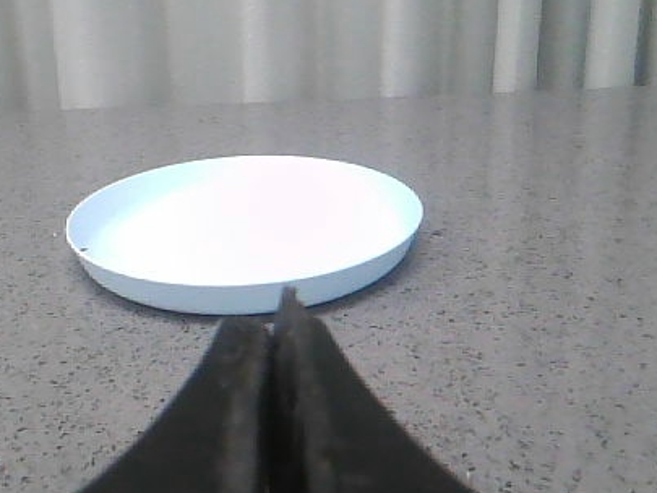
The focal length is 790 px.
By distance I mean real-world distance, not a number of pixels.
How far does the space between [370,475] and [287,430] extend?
0.076ft

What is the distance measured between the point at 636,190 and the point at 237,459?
1.521 ft

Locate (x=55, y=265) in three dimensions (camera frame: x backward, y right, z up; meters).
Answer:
(-0.408, -0.142, -0.010)

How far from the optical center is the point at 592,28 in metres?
0.756

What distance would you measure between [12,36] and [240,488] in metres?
0.743

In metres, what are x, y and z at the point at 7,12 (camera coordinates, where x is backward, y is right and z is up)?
(-0.714, -0.299, 0.218)

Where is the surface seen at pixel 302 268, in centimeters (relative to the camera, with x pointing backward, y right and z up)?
(-39.5, -1.3, -1.1)

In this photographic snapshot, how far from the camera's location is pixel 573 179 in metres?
0.519

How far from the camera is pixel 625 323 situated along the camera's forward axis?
344mm

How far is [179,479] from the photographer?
7.4 cm

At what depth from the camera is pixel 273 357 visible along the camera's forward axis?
0.117 m

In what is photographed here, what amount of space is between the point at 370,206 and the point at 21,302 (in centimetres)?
19.6

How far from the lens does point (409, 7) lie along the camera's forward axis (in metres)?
0.717

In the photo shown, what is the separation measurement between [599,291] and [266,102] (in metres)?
0.443

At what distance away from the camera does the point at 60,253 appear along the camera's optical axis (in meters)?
0.421

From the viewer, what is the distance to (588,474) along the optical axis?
25.8 centimetres

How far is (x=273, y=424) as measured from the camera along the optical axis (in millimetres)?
108

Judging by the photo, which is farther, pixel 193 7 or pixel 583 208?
pixel 193 7

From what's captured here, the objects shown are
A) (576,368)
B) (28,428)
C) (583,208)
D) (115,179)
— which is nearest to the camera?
(28,428)

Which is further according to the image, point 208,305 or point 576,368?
point 208,305

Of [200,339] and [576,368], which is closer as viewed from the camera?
[576,368]

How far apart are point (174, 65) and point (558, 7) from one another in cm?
36.6

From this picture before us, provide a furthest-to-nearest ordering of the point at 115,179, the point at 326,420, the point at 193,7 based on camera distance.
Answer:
the point at 193,7, the point at 115,179, the point at 326,420
